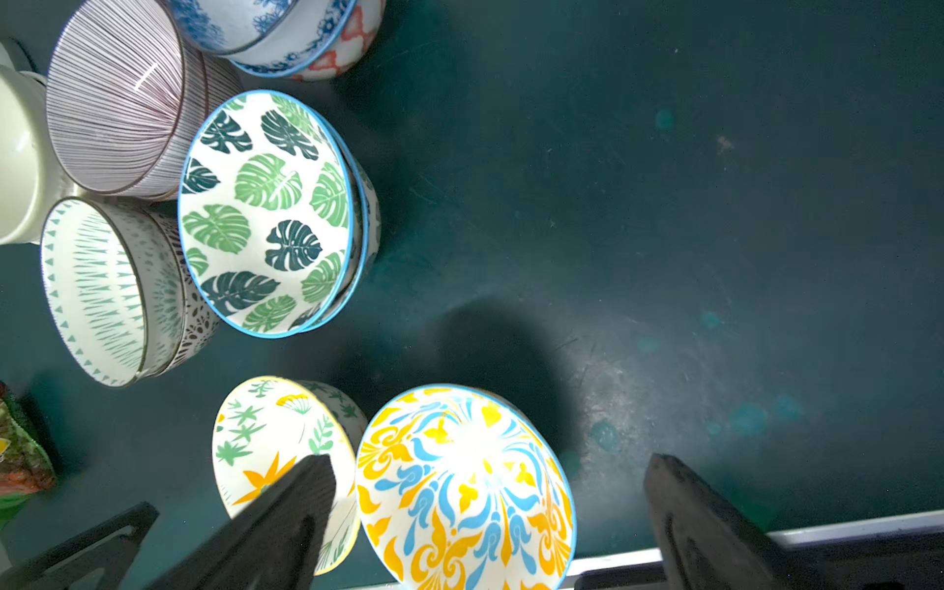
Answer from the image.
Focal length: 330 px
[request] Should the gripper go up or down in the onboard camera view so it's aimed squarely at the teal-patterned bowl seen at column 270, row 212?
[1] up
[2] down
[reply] 1
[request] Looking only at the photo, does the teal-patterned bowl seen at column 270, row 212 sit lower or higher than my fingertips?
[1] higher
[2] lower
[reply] 1
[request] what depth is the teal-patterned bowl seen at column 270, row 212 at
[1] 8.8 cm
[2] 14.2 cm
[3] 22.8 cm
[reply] 3
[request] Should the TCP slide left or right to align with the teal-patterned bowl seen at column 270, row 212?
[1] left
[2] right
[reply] 1
